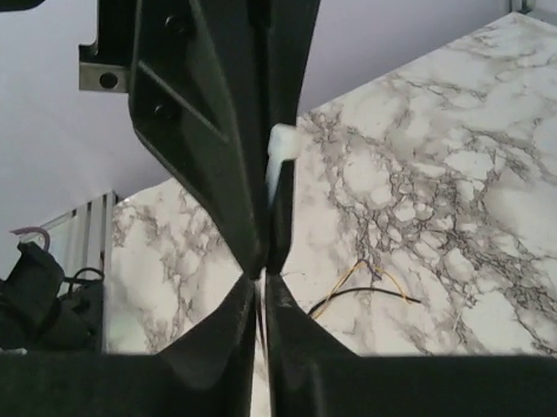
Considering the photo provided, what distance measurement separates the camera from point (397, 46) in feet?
2.482

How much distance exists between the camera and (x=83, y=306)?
1.835 ft

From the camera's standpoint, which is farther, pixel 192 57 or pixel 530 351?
pixel 530 351

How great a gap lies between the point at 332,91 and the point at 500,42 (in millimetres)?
255

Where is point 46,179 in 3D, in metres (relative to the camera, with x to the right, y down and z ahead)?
(-0.369, -0.046, 0.729)

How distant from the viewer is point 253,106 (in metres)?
0.119

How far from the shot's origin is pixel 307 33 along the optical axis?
12.9 cm

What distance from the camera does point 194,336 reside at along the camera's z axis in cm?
9.1

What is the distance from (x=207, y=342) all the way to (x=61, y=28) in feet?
2.136

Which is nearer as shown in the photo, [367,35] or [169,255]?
[169,255]

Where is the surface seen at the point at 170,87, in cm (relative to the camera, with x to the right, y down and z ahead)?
(-3.2, -3.6, 13.9)

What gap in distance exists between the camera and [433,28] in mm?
757

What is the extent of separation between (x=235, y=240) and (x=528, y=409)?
3.82 inches

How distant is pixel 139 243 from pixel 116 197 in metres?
0.169

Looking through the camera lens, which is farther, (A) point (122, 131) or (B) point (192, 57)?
(A) point (122, 131)

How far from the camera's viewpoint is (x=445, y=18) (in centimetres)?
75.3

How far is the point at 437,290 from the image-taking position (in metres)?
0.420

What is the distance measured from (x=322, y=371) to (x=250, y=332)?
0.206 feet

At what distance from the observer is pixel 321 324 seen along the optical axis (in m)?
0.438

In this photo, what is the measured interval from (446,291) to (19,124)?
619mm

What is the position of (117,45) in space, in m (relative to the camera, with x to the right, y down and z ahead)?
(-0.056, -0.057, 0.162)

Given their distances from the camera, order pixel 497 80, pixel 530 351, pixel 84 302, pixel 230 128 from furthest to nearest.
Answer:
pixel 497 80
pixel 84 302
pixel 530 351
pixel 230 128

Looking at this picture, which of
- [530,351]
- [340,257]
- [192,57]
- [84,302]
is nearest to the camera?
[192,57]
